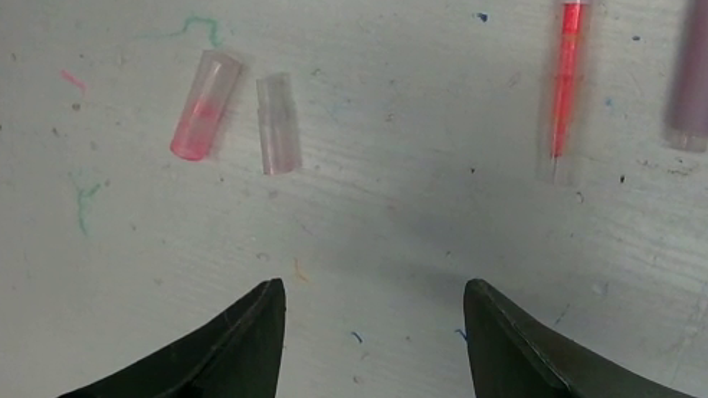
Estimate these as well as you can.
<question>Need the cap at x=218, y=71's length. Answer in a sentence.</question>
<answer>I'd say 0.041 meters.</answer>
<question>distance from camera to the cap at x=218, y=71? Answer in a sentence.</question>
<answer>That's 0.200 meters.</answer>
